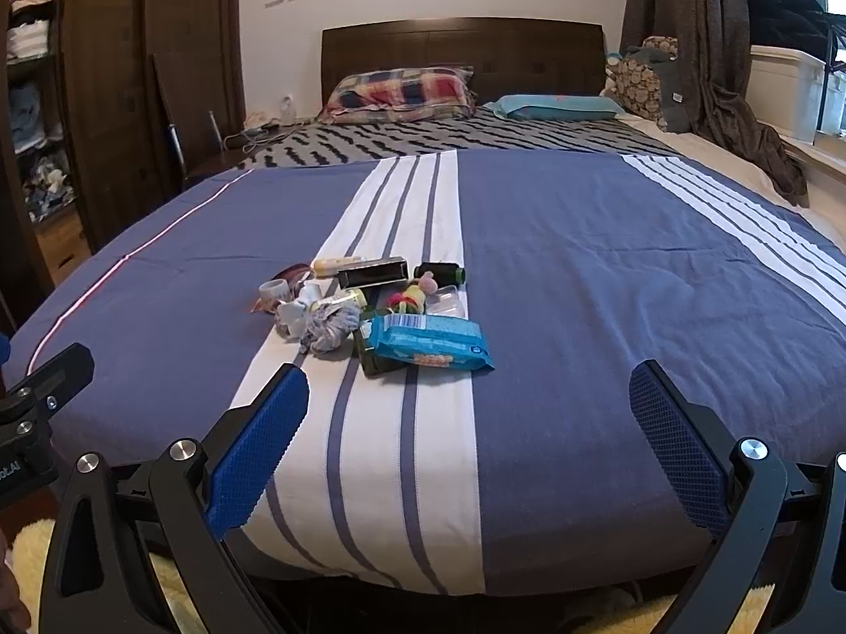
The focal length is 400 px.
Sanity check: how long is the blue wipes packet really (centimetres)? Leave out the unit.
9.2
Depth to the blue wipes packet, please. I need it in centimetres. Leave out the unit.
29.8
